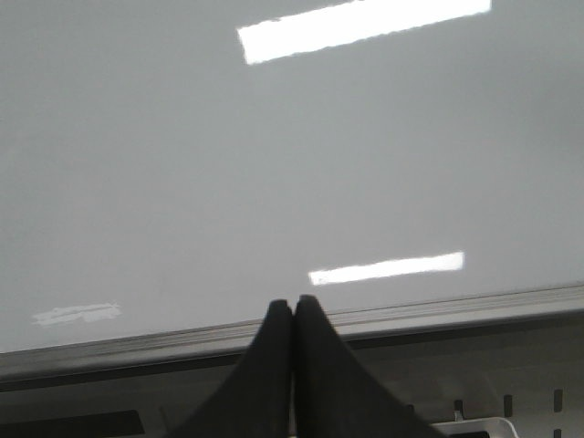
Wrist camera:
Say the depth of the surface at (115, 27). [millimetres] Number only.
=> 389
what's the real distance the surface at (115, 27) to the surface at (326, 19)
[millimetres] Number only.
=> 183
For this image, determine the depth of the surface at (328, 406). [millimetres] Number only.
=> 69
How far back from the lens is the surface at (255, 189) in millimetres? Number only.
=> 343
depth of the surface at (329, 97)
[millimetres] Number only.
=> 346
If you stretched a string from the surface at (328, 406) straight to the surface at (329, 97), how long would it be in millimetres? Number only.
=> 301
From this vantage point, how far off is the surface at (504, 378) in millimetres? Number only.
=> 361
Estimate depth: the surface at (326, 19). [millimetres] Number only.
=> 357
